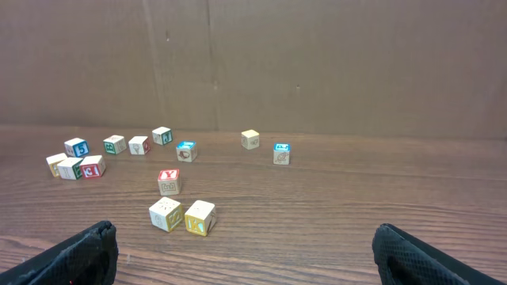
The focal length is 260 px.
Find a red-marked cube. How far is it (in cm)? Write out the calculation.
Position in the image: (92, 166)
Opposite edges: (91, 155), (94, 178)
Apparent size = sqrt((94 - 91)^2 + (178 - 155)^2) = 23 px
Actual size ≈ 4.0 cm
Distance = focal length * actual size / apparent size = 260 * 4.0 / 23 = 45.2 cm
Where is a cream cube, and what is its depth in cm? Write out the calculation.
Position in the image: (166, 210)
Opposite edges: (155, 225), (178, 202)
Apparent size = sqrt((178 - 155)^2 + (225 - 202)^2) = 33 px
Actual size ≈ 4.3 cm
Distance = focal length * actual size / apparent size = 260 * 4.3 / 33 = 33.9 cm
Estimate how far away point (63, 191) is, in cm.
42.9
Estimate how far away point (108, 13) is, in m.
0.567
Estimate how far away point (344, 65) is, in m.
0.547
